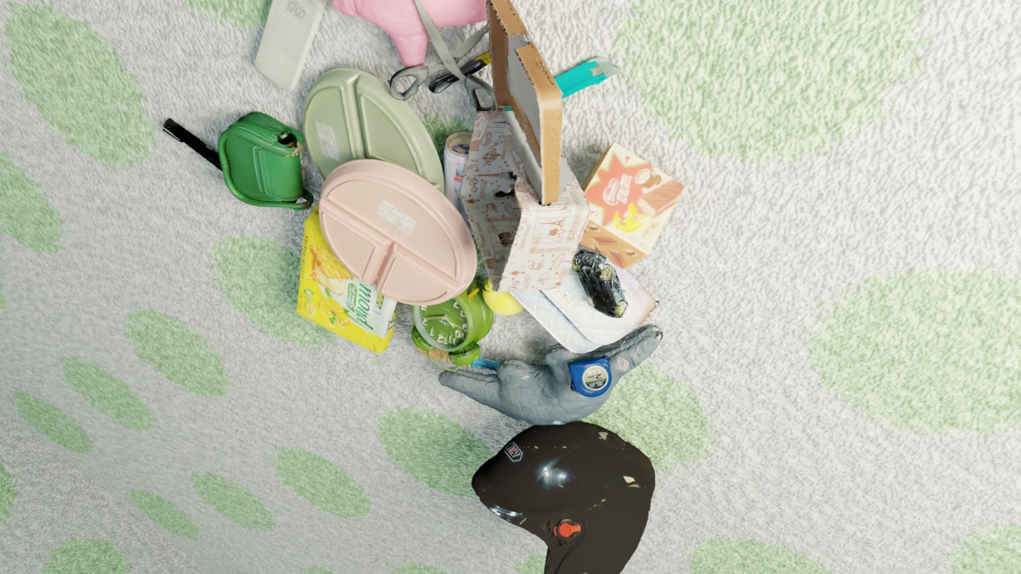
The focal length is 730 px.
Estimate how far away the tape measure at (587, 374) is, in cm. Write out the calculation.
Edges: (570, 376), (612, 376)
Actual span ≈ 5.5 cm
Apparent span = 612 - 570 = 42 px
Distance from the camera = focal length × actual span / apparent span = 730 × 5.5 / 42 = 95.6 cm
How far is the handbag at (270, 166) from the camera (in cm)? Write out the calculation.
Edges: (263, 113), (263, 206)
Actual span ≈ 12.9 cm
Apparent span = 206 - 113 = 93 px
Distance from the camera = focal length × actual span / apparent span = 730 × 12.9 / 93 = 101.3 cm
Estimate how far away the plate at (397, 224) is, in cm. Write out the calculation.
Edges: (322, 229), (470, 230)
Actual span ≈ 19.2 cm
Apparent span = √((470 - 322)² + (230 - 229)²) = 148 px
Distance from the camera = focal length × actual span / apparent span = 730 × 19.2 / 148 = 94.7 cm
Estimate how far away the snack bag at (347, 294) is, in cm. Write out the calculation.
Edges: (302, 236), (389, 340)
Actual span ≈ 20.6 cm
Apparent span = √((389 - 302)² + (340 - 236)²) = 136 px
Distance from the camera = focal length × actual span / apparent span = 730 × 20.6 / 136 = 110.6 cm
